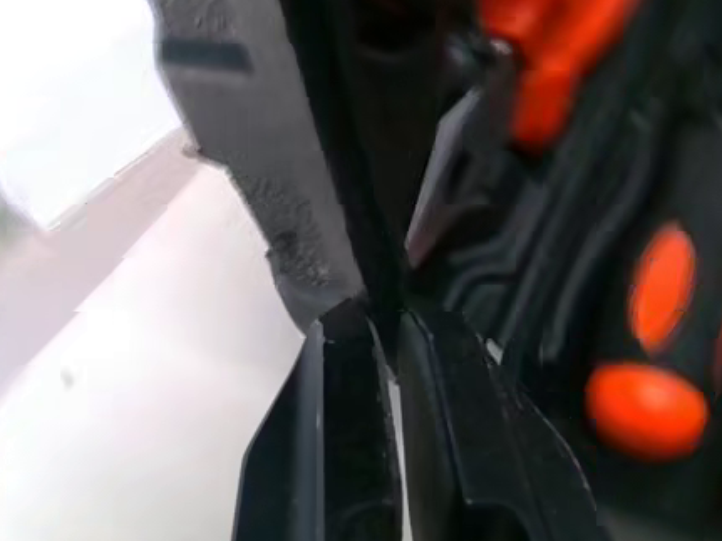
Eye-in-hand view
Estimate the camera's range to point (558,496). Around 6.2cm.
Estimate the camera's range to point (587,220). Around 14.3cm.
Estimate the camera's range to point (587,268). Around 13.7cm.
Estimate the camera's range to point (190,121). Around 9.4cm.
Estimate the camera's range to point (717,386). Around 11.7cm.
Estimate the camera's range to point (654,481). Around 11.5cm.
